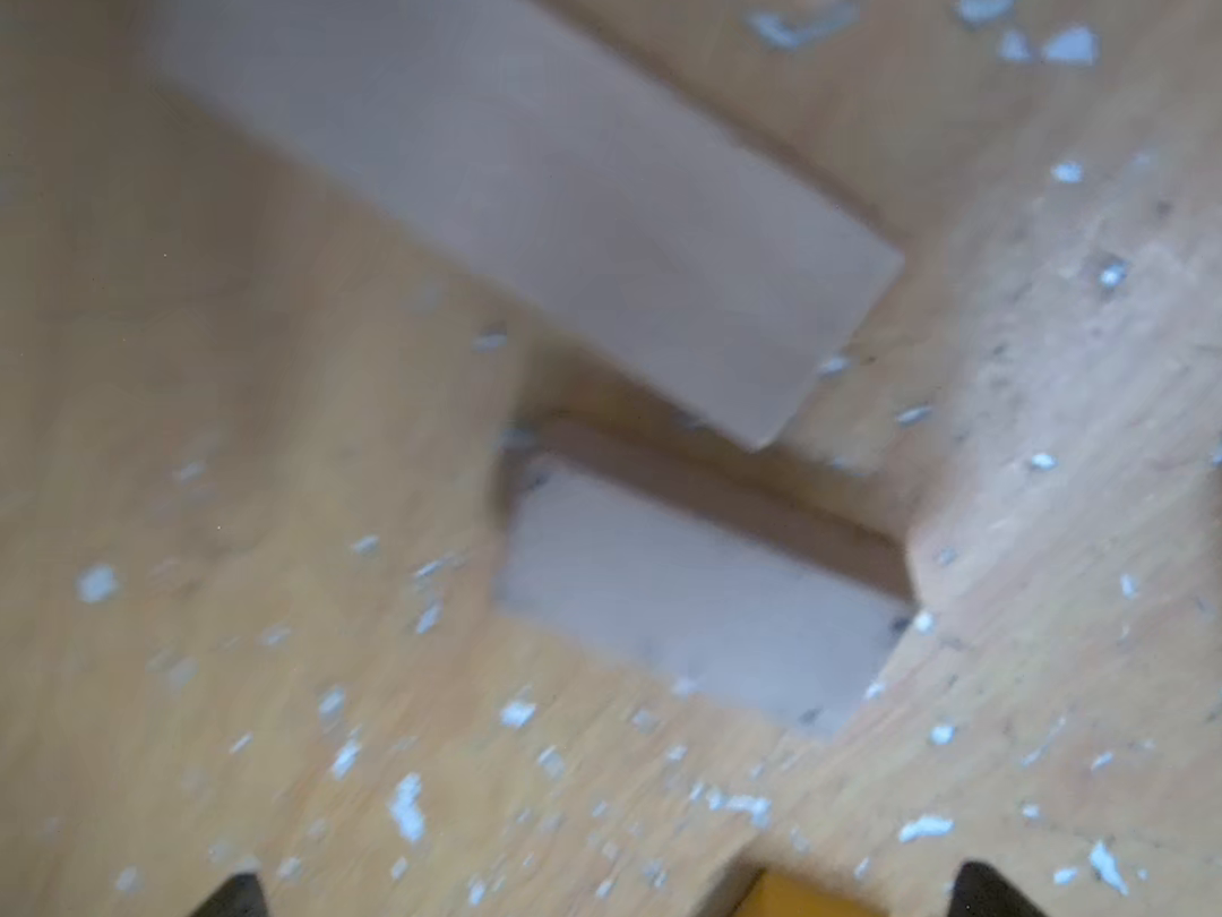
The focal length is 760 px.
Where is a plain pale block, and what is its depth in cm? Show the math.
Position in the image: (719, 588)
Edges: (664, 679), (736, 485)
Apparent span = sqrt((736 - 664)**2 + (679 - 485)**2) = 207 px
True span ~ 3.1 cm
Distance from the camera = focal length * true span / apparent span = 760 * 3.1 / 207 = 11.4 cm
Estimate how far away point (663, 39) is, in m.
0.093
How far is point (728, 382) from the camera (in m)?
0.099
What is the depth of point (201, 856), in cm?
19.4
